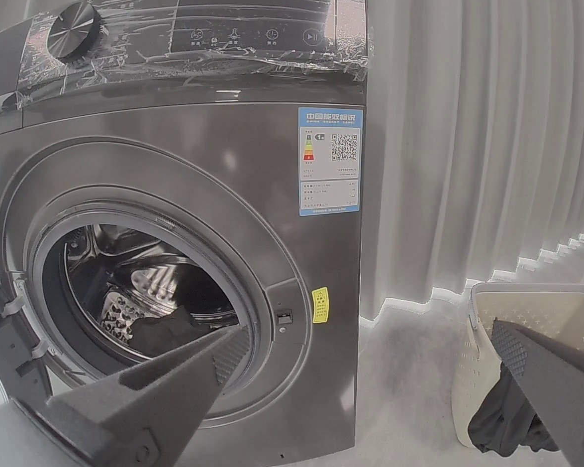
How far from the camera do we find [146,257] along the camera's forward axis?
60.3 centimetres

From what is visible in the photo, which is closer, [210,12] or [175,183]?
[210,12]

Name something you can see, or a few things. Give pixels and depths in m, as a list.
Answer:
- washing machine (187, 142): 0.236 m
- blue-and-white label (329, 160): 0.254 m
- small yellow sticker (321, 305): 0.325 m
- basket (545, 293): 0.434 m
- control panel (216, 41): 0.195 m
- steel drum (136, 282): 0.627 m

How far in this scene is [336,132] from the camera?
0.796 feet

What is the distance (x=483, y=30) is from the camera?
544mm

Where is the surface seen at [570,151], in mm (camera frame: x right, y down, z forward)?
(1436, -394, 794)

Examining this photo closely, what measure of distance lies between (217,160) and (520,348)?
0.259 m

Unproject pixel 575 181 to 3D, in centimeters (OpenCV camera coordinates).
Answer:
(160.8, -24.9, 88.6)

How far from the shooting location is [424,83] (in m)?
0.645

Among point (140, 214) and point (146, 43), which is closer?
point (146, 43)

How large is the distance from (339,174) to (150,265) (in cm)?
53.3

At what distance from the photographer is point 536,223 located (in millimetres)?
953

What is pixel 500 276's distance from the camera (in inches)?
39.51

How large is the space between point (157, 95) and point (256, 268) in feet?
0.666

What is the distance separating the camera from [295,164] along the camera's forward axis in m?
0.253

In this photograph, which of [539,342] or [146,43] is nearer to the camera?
[539,342]

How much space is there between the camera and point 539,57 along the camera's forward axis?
581 millimetres

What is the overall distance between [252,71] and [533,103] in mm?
1186
